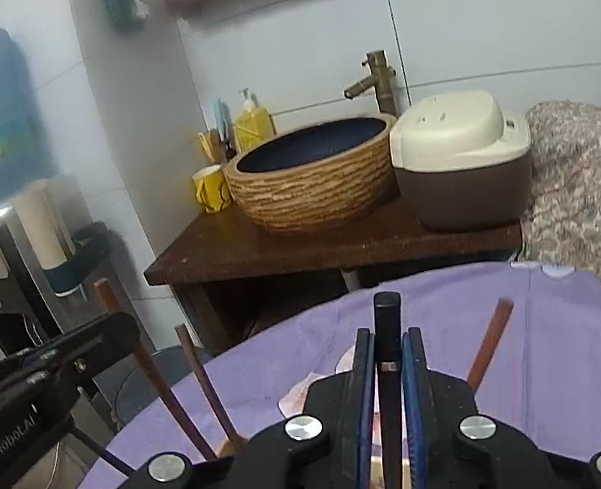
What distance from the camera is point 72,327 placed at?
0.928 metres

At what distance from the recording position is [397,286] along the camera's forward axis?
571 millimetres

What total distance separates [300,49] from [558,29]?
2.184 feet

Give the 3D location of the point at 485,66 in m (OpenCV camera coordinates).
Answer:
(0.445, -0.445, 0.965)

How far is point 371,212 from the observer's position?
86.6 centimetres

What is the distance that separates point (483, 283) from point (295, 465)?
513mm

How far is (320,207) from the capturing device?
2.673 ft

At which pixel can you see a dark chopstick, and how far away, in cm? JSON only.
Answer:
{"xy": [388, 333], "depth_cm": 12.6}

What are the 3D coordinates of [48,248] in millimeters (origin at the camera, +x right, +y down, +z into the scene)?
(-534, 12, 822)

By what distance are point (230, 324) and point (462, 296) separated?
0.652 metres

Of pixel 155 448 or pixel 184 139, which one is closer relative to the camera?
pixel 155 448

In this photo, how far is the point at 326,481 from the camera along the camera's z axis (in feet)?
0.231

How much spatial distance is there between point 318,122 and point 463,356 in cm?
76.8

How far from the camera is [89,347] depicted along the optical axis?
15.1 cm

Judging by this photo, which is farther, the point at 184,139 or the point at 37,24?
the point at 184,139

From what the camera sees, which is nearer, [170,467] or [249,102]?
[170,467]

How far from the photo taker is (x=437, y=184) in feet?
2.141

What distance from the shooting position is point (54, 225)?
822 millimetres
